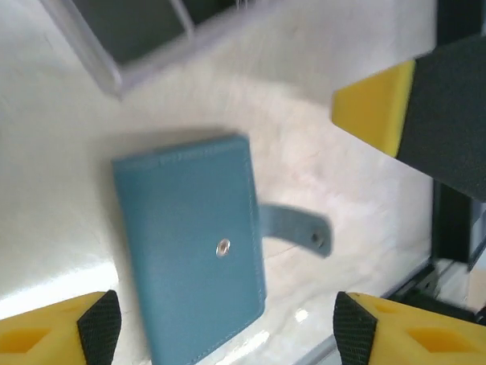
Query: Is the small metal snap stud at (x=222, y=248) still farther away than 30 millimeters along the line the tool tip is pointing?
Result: yes
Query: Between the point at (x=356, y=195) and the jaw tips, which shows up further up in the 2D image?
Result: the point at (x=356, y=195)
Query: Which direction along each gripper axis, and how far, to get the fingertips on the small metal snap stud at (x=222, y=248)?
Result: 1 millimeter left, 26 millimeters down and 64 millimeters forward
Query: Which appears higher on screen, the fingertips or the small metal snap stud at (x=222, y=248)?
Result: the small metal snap stud at (x=222, y=248)
